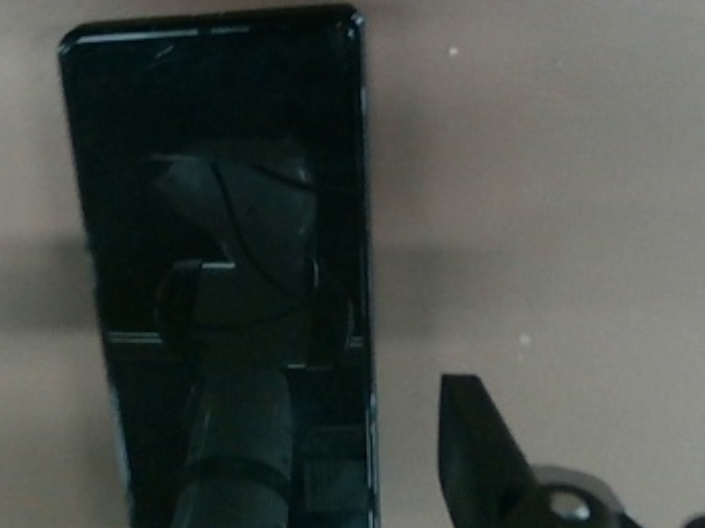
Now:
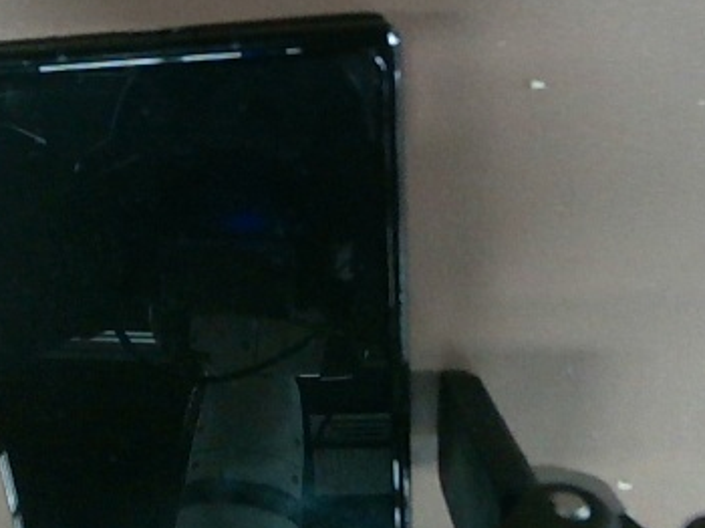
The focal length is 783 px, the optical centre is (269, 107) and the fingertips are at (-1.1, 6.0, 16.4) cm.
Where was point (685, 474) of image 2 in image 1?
[567, 332]
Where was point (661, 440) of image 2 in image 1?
[548, 308]
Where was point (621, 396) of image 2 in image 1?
[518, 278]
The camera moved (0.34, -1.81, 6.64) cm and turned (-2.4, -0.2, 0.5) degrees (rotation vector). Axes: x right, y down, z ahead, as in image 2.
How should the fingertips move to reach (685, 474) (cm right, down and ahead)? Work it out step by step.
In image 1: (567, 332)
Lens distortion: small
Without the rotation = (567, 332) rotated by (2.4, 0.2, -0.5) degrees = (569, 295)
Shift in y = 295 − 474 = -179 px
Pixels from centre = 295 − 107 = 188 px
Depth = (focal length × move down − pixels from centre × move ahead) ÷ shift = (783 × (-1.81) − 188 × 6.64) ÷ (-179) = (-1417.23 − 1248.32) ÷ (-179) = -2665.55 ÷ (-179) = 14.9 cm
Right of the camera = (x − centre x) × depth ÷ focal length = (685 − 269) × 14.9 ÷ 783 = 7.9 cm
Down from the camera = (y − centre y) × depth ÷ focal length = (474 − 107) × 14.9 ÷ 783 = 7.0 cm
From the fingertips = (right, down, depth) − fingertips = (7.9, 7.0, 14.9) − (-1.1, 6.0, 16.4) = (9.0, 1.0, -1.5) cm
Between the fingers? no
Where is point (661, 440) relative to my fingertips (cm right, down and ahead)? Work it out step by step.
In image 1: (548, 308)
Lens distortion: small
Without the rotation = (548, 308) rotated by (2.4, 0.2, -0.5) degrees = (550, 271)
Shift in y = 271 − 440 = -169 px
Pixels from centre = 271 − 107 = 164 px
Depth = (focal length × move down − pixels from centre × move ahead) ÷ shift = (783 × (-1.81) − 164 × 6.64) ÷ (-169) = (-1417.23 − 1088.96) ÷ (-169) = -2506.19 ÷ (-169) = 14.8 cm
Right of the camera ≈ 7.5 cm
Down from the camera ≈ 6.4 cm
From the fingertips = (right, down, depth) − fingertips = (7.5, 6.4, 14.8) − (-1.1, 6.0, 16.4) = (8.6, 0.4, -1.6) cm
Between the fingers? no
